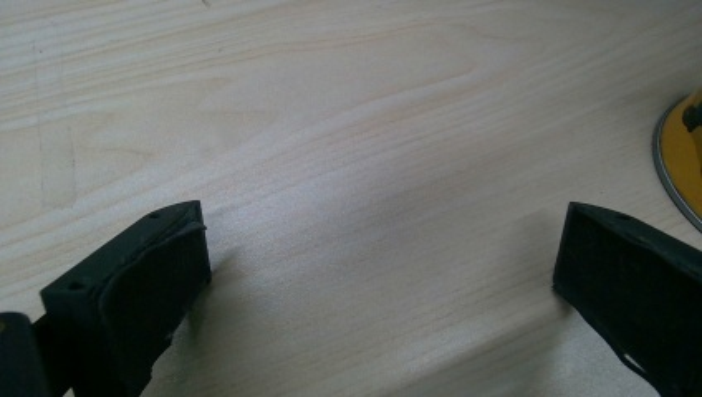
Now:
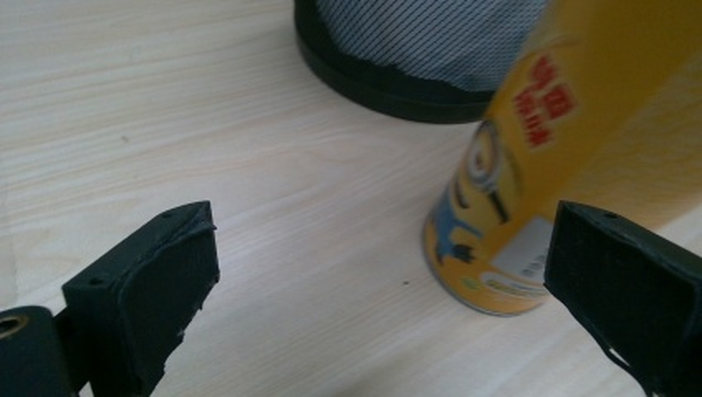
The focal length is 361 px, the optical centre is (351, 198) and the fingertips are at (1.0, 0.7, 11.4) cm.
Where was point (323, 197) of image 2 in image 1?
[490, 87]
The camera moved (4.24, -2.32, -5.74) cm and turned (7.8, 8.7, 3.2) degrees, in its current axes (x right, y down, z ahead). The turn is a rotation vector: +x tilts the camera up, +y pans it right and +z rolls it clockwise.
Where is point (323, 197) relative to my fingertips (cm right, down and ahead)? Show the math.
In image 1: (490, 87)
Lens distortion: small
With the camera's turn undone = (490, 87) rotated by (-7.8, -8.7, -3.2) degrees = (422, 137)
Shift in x = 422 − 323 = 99 px
Pixels from centre = 422 − 351 = 71 px
Depth = (focal length × move right − pixels from centre × move ahead) / shift = (361 × 4.24 − 71 × (-5.74)) / 99 = (1530.64 − (-407.54)) / 99 = 1938.18 / 99 = 19.6 cm
Right of the camera = (x − centre x) × depth / focal length = (323 − 351) × 19.6 / 361 = -1.5 cm
Down from the camera = (y − centre y) × depth / focal length = (197 − 198) × 19.6 / 361 = -0.1 cm
From the fingertips = (right, down, depth) − fingertips = (-1.5, -0.1, 19.6) − (1.0, 0.7, 11.4) = (-2.5, -0.8, 8.2) cm
Between the fingers? no
